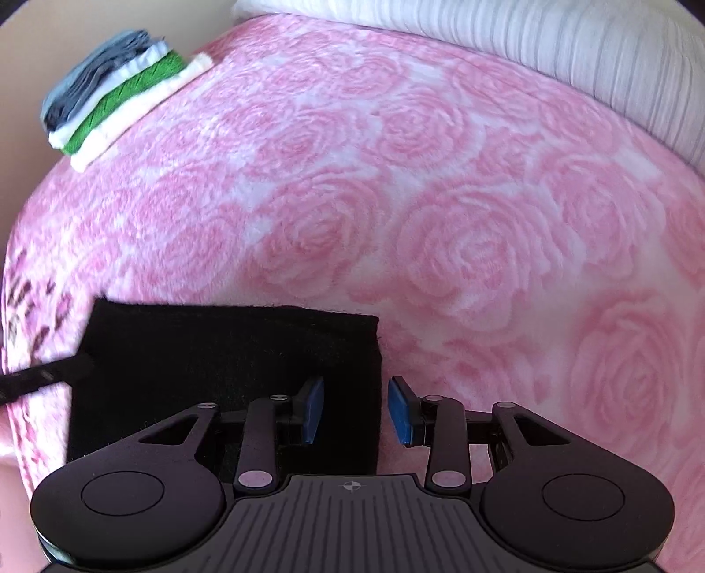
The distance from the camera to the surface at column 277, row 187 exceeds that to the surface at column 410, row 553 by 9.7 in.
The distance separating the surface at column 189, row 176 and the surface at column 410, row 553 is roughly 15.4 in.
In the real scene, the surface at column 372, row 218 and the surface at column 186, row 124 are separated by 13.7 in, point to point.
